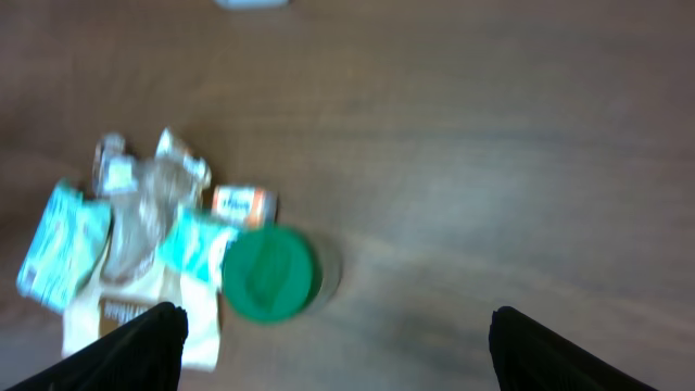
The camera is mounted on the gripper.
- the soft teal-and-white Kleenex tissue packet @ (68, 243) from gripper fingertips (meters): 0.368
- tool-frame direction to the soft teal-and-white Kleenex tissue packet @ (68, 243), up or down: down
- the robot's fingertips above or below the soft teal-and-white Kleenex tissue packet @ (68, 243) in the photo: below
